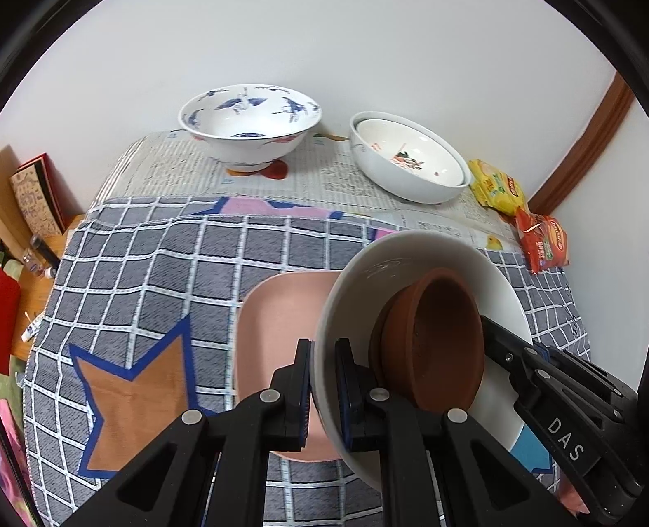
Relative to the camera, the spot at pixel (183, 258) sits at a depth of 21 centimetres.
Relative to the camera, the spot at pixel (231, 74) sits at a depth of 29 centimetres.
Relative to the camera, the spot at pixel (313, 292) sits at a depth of 21 centimetres.
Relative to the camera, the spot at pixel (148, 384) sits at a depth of 14 centimetres.
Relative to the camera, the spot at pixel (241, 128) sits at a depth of 33 centimetres.
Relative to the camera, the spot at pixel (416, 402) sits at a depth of 8 centimetres.
